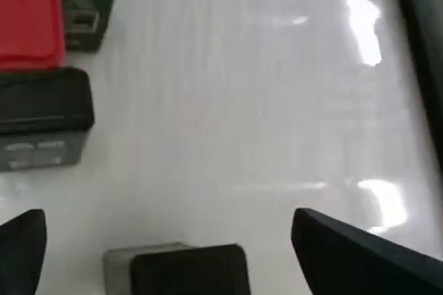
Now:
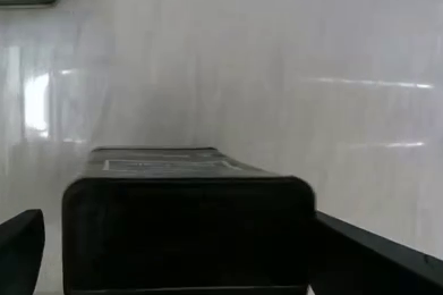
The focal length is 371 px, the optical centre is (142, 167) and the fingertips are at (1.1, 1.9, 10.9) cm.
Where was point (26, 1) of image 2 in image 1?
[62, 163]
